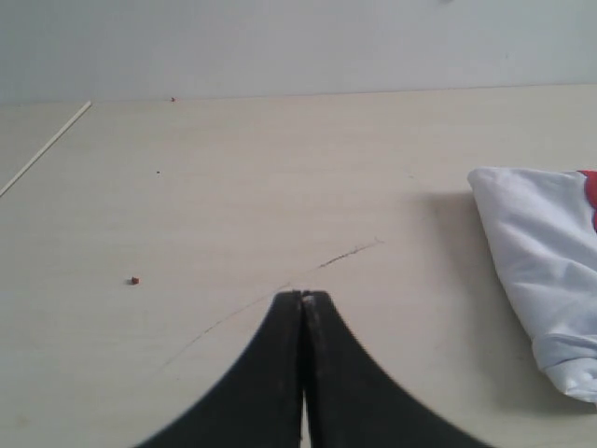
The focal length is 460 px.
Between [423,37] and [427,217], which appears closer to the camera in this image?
[427,217]

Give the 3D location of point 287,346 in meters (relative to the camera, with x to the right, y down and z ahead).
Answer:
(-0.002, 0.027, 0.088)

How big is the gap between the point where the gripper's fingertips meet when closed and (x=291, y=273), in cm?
25.5

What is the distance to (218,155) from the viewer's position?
1.779 ft

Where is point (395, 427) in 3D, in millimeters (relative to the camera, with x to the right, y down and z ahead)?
(13, 30, 62)

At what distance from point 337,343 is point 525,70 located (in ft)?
2.198

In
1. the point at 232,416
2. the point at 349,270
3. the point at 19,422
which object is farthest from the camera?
the point at 349,270

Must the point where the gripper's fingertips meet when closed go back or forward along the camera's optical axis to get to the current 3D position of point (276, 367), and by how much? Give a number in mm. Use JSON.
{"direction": "back", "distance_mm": 39}

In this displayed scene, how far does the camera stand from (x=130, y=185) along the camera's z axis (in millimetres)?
499

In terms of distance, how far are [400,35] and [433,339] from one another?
17.32 inches

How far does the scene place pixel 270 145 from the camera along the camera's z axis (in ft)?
1.827

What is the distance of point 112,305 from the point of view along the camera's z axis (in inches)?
14.04

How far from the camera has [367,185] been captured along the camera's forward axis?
1.552 ft

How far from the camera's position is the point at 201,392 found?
0.292 metres

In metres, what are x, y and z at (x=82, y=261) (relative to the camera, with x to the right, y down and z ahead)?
(-0.185, 0.050, 0.400)

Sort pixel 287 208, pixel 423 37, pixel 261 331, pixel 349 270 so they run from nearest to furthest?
pixel 261 331, pixel 349 270, pixel 287 208, pixel 423 37

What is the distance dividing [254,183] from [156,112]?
25.0 centimetres

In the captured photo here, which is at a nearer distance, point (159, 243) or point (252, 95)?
point (159, 243)

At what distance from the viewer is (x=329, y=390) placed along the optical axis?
0.073m

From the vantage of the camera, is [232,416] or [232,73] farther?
[232,73]

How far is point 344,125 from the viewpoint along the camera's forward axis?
59.0 centimetres

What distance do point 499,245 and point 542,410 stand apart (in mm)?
126

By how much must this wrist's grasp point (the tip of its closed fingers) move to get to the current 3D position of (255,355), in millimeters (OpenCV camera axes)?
(-9, -4, -35)

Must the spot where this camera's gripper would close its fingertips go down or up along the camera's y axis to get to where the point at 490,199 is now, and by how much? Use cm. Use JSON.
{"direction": "up", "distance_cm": 3.6}

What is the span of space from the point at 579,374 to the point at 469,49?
48.2cm

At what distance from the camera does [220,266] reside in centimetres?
38.6

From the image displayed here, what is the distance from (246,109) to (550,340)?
0.480 metres
